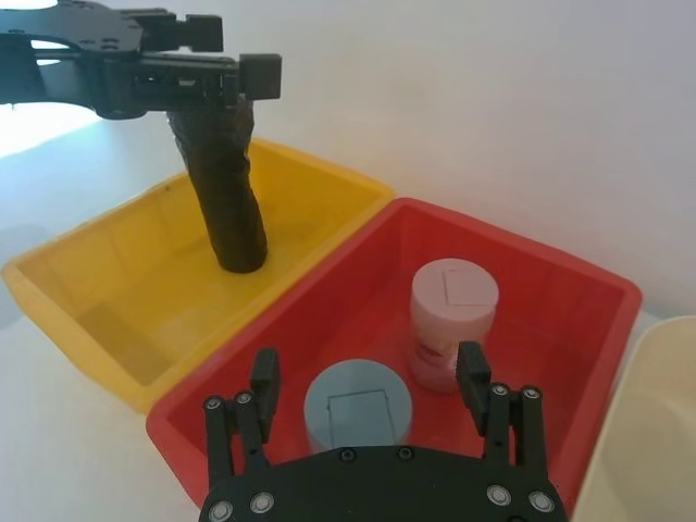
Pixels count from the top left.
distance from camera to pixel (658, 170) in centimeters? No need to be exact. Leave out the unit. 29
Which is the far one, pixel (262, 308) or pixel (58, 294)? pixel (58, 294)
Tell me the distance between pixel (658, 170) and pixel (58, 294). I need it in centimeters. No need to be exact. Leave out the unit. 44
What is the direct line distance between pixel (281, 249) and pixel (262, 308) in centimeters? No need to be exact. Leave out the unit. 15
